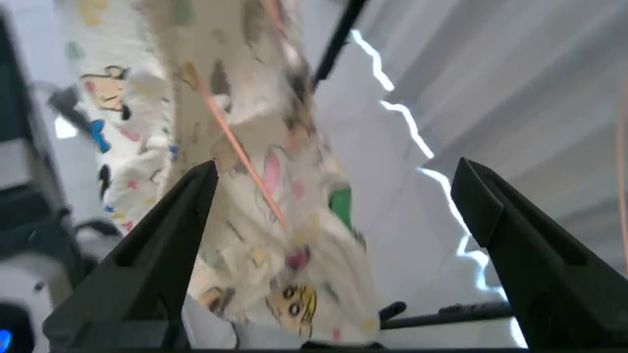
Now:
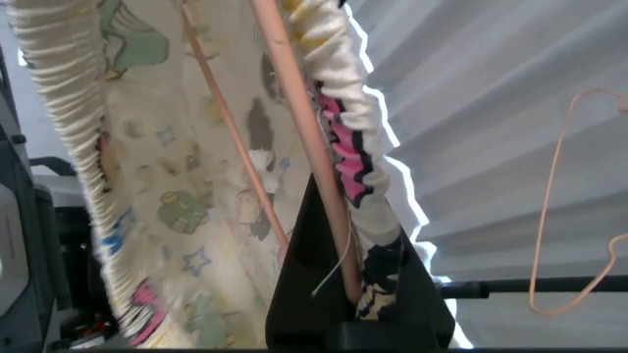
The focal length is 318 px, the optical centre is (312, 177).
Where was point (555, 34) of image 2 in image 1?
[583, 15]
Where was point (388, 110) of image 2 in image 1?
[416, 122]
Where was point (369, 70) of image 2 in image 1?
[388, 87]
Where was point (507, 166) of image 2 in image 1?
[557, 160]
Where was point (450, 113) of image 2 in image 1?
[482, 115]
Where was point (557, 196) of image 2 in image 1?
[625, 184]
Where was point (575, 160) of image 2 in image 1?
out of view
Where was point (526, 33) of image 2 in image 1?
[549, 20]
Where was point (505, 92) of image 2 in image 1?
[538, 84]
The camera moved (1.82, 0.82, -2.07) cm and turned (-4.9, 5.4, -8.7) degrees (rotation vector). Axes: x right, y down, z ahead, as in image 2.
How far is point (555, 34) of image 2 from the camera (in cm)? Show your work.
Same point in image 1: (583, 15)
Lens distortion: small
With the camera's turn undone = (583, 15) rotated by (4.9, -5.4, 8.7) degrees = (566, 33)
Parallax in x = 566 - 555 = 11 px
Pixels from centre = 566 - 312 = 254 px
Depth = (focal length * move right - pixels from centre * move ahead) / parallax = (318 * 1.82 - 254 * (-2.07)) / 11 = (578.76 - (-525.78)) / 11 = 1104.54 / 11 = 100.4 cm
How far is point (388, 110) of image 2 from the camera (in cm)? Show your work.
Same point in image 1: (416, 122)
Lens distortion: small
With the camera's turn undone = (416, 122) rotated by (4.9, -5.4, 8.7) degrees = (394, 110)
Parallax in x = 394 - 388 = 6 px, too small to triangulate
Depth by eye ≈ 166.3 cm
